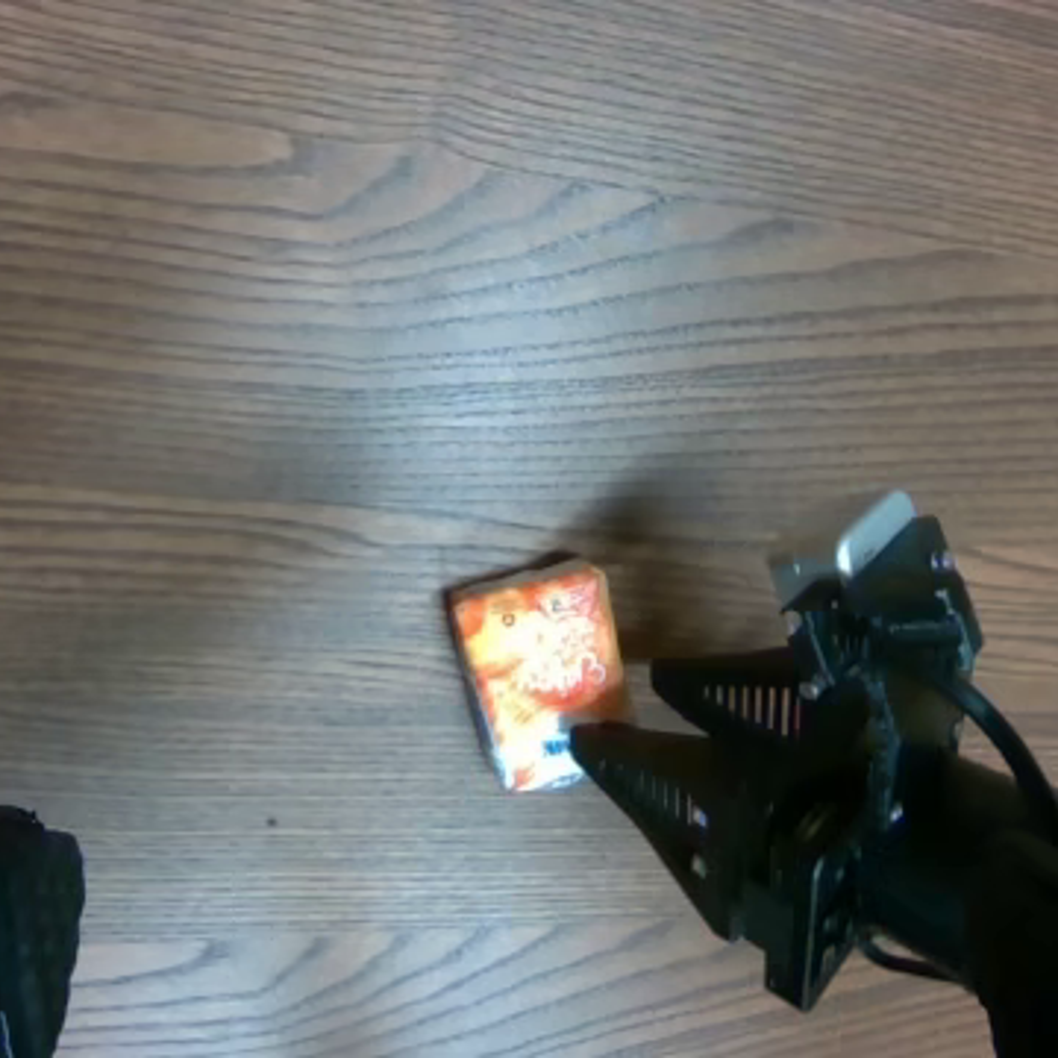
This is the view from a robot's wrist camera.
check: width of the orange packet < 4 cm?
Options: Yes | No
No
Need the orange packet's length.
Options: 7.7 cm | 11.4 cm | 25.4 cm | 17.0 cm
7.7 cm
Depth of the orange packet from the viewer?
Options: 32.5 cm | 23.0 cm
32.5 cm
